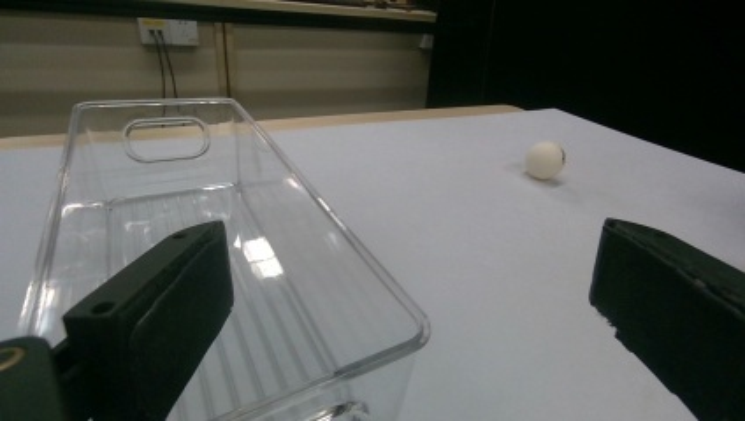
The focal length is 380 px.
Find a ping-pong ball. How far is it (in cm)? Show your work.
Pixel: (547, 156)
Edge pixels: (530, 174), (558, 146)
Apparent size = sqrt((558 - 530)^2 + (174 - 146)^2) = 40 px
Real size ≈ 3.9 cm
Distance from the camera = focal length * real size / apparent size = 380 * 3.9 / 40 = 37.0 cm
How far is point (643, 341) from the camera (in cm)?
6.9
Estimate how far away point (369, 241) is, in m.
0.277
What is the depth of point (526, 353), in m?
0.203
